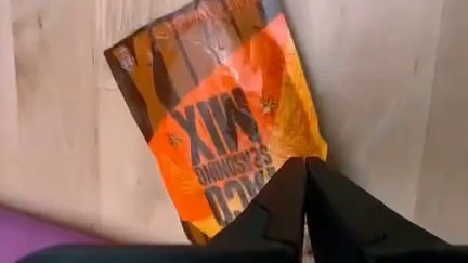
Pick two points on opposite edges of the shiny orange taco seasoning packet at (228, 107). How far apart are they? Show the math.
Actual size ~ 6.8 cm
Endpoints: (148, 144), (302, 74)
Size in pixels = sqrt((302 - 148)**2 + (144 - 74)**2) = 169 px
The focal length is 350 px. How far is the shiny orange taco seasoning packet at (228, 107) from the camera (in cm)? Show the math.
Distance = focal length * actual size / size in pixels = 350 * 6.8 / 169 = 14.1 cm
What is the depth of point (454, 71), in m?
0.121
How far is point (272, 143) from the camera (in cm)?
13.0
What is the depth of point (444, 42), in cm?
12.0
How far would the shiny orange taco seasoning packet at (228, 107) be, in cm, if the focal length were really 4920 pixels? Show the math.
Distance = focal length * actual size / size in pixels = 4920 * 6.8 / 169 = 198.0 cm
